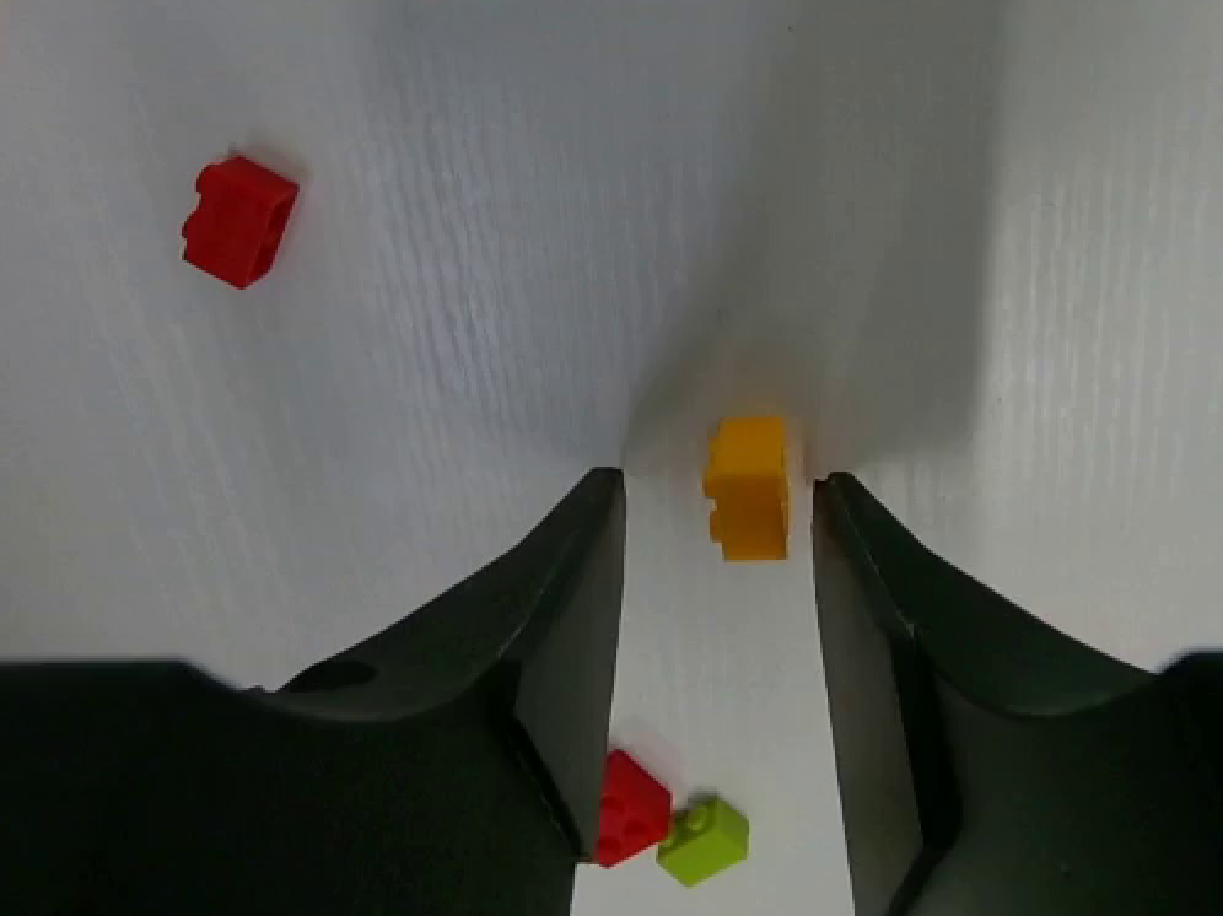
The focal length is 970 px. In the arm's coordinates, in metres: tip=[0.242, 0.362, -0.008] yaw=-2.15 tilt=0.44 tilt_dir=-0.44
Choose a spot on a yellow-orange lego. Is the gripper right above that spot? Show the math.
Yellow-orange lego: at (747, 482)
Going straight down, the gripper lands at: (717, 491)
Offset right in the picture ≈ 0.005 m
Offset up in the picture ≈ 0.006 m
Picture right, in the arm's axes = (cos(yaw), sin(yaw)) = (cos(-2.15), sin(-2.15)) = (-0.547, -0.837)
Picture up, in the arm's axes = (-sin(yaw), cos(yaw)) = (0.837, -0.547)
Move = offset right × picture right + offset up × picture up = 0.005 × (-0.547, -0.837) + 0.006 × (0.837, -0.547) = (0.002, -0.007) m
Target = tip + move = (0.242, 0.362) + (0.002, -0.007) = (0.244, 0.355) m
Length of the move = √(0.002² + (-0.007)²) = 0.007 m
Lined up (within 0.02 m)? 0.007 < 0.02, so yes
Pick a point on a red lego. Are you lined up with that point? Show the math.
Red lego: at (239, 219)
Going straight down, the gripper lands at: (717, 491)
Offset right in the picture ≈ -0.068 m
Offset up in the picture ≈ 0.042 m
Picture right, in the arm's axes = (cos(yaw), sin(yaw)) = (cos(-2.15), sin(-2.15)) = (-0.547, -0.837)
Picture up, in the arm's axes = (-sin(yaw), cos(yaw)) = (0.837, -0.547)
Move = offset right × picture right + offset up × picture up = -0.068 × (-0.547, -0.837) + 0.042 × (0.837, -0.547) = (0.072, 0.034) m
Target = tip + move = (0.242, 0.362) + (0.072, 0.034) = (0.314, 0.396) m
Length of the move = √(0.072² + 0.034²) = 0.080 m
Lined up (within 0.02 m)? 0.080 ≥ 0.02, so no
